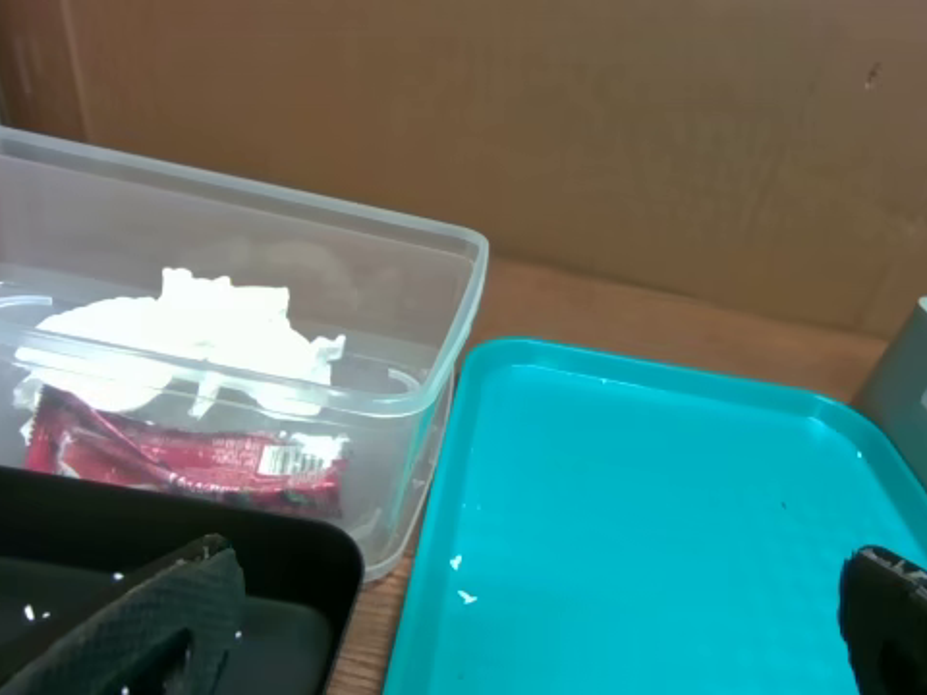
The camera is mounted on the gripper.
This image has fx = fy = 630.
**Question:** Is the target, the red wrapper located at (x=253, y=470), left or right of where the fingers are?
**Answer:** Left

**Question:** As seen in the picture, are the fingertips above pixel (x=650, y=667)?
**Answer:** Yes

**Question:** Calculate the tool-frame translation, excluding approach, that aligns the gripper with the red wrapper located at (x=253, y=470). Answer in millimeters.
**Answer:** 114 mm to the left; 77 mm down

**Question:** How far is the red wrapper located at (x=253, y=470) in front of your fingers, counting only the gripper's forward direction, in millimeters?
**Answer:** 128 mm

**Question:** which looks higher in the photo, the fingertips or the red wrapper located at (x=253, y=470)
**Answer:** The red wrapper located at (x=253, y=470)

